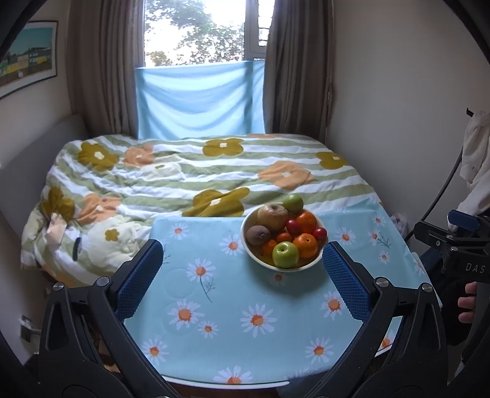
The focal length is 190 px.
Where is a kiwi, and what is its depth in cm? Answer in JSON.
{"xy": [258, 234], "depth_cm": 37.8}
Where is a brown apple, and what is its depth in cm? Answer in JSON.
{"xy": [272, 216], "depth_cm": 40.5}
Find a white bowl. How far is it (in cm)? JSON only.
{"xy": [250, 249], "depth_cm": 37.8}
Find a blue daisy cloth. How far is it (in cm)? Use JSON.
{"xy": [232, 309], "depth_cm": 29.5}
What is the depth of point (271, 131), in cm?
159.8
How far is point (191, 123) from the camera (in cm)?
154.8
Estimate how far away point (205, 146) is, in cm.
120.5
